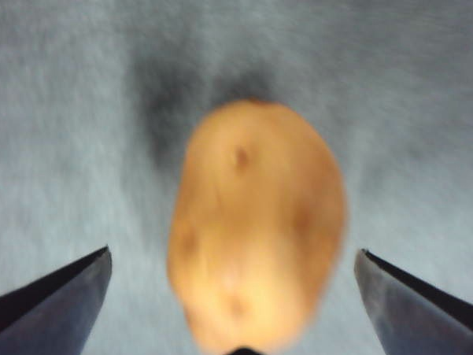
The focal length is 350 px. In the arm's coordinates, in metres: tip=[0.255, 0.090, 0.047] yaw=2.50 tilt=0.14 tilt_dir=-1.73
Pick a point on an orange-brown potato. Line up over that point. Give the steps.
Orange-brown potato: pixel (259, 220)
Where the gripper would land: (239, 256)
Gap right in the image ~ 0.007 m
Gap up in the image ~ 0.021 m
Image right, in the arm's axes = (cos(yaw), sin(yaw)) = (cos(2.50), sin(2.50)) = (-0.801, 0.598)
Image up, in the arm's axes = (-sin(yaw), cos(yaw)) = (-0.598, -0.801)
Move = gap right * image right + gap up * image up = 0.007 * (-0.801, 0.598) + 0.021 * (-0.598, -0.801) = (-0.018, -0.013) m
Target = tip + move = (0.255, 0.090) + (-0.018, -0.013) = (0.237, 0.077) m
Length of the move = sqrt((-0.018)**2 + (-0.013)**2) = 0.022 m
Lined up already (within 0.02 m)? 0.022 >= 0.02, so no
